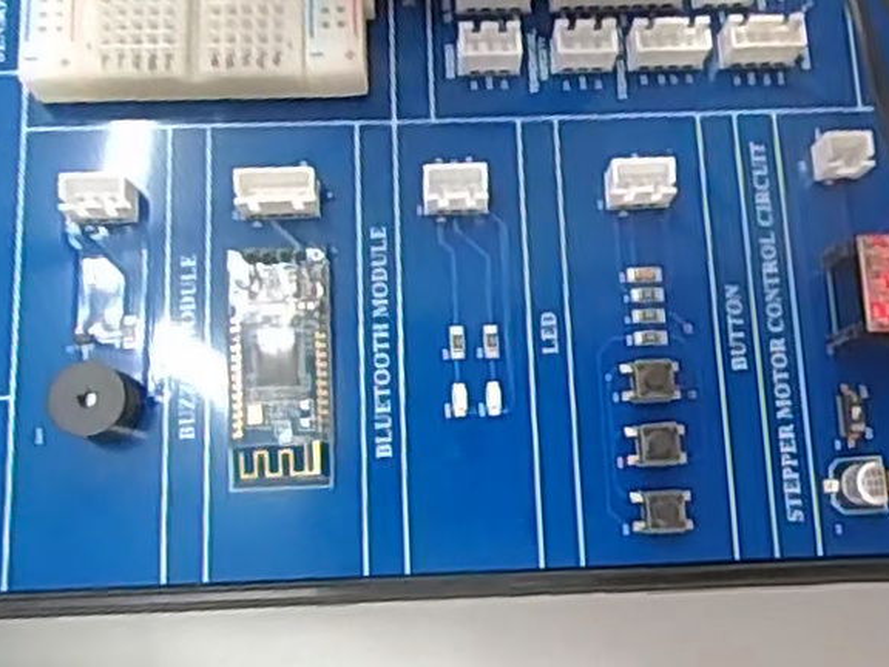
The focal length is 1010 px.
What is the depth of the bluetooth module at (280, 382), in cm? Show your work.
Edge pixels: (278, 249), (283, 485)
Physical span ≈ 3.8 cm
Apparent span = √((283 - 278)² + (485 - 249)²) = 236 px
Distance from the camera = focal length · physical span / apparent span = 1010 · 3.8 / 236 = 16.3 cm
